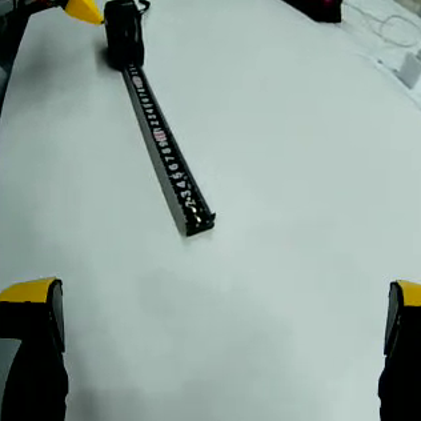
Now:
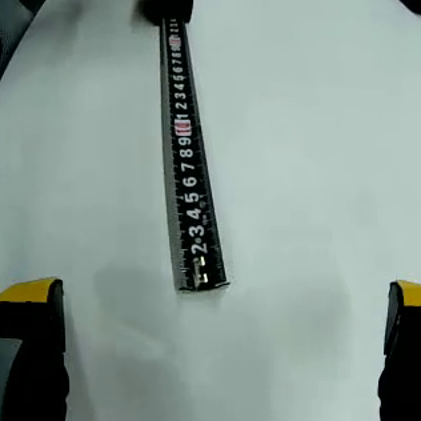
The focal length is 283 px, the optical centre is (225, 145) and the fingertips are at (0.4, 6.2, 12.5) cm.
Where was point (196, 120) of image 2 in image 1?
[168, 133]
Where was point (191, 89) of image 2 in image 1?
[159, 113]
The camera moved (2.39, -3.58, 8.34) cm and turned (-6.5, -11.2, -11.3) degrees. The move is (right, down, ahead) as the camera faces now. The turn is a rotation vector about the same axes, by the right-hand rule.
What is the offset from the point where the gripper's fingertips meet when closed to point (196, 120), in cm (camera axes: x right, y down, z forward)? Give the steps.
Match in image 1: (168, 133)
Lens distortion: small
With the camera's turn undone = (168, 133) rotated by (6.5, 11.2, 11.3) degrees = (230, 96)
Parallax in x = 230 - 196 = 34 px
Pixels from centre = 230 - 225 = 5 px
Depth = (focal length × move right - pixels from centre × move ahead) / parallax = (283 × 2.39 - 5 × 8.34) / 34 = (676.37 - 41.7) / 34 = 634.67 / 34 = 18.7 cm
Right of the camera = (x - centre x) × depth / focal length = (196 - 225) × 18.7 / 283 = -1.9 cm
Down from the camera = (y - centre y) × depth / focal length = (120 - 145) × 18.7 / 283 = -1.7 cm
Offset = (right, down, depth) - fingertips = (-1.9, -1.7, 18.7) - (0.4, 6.2, 12.5) = (-2.3, -7.9, 6.2) cm
Would closing now pinch that exact spot? no
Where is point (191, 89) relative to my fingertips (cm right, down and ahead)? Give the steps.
Match in image 1: (159, 113)
Lens distortion: small
With the camera's turn undone = (159, 113) rotated by (6.5, 11.2, 11.3) degrees = (225, 74)
Parallax in x = 225 - 191 = 34 px
Pixels from centre = 225 - 225 = 0 px
Depth = (focal length × move right - pixels from centre × move ahead) / parallax = (283 × 2.39 - 0 × 8.34) / 34 = (676.37 - 0) / 34 = 676.37 / 34 = 19.9 cm
Right of the camera = (x - centre x) × depth / focal length = (191 - 225) × 19.9 / 283 = -2.4 cm
Down from the camera = (y - centre y) × depth / focal length = (89 - 145) × 19.9 / 283 = -3.9 cm
Offset = (right, down, depth) - fingertips = (-2.4, -3.9, 19.9) - (0.4, 6.2, 12.5) = (-2.8, -10.1, 7.4) cm
Would closing now pinch that exact spot? no
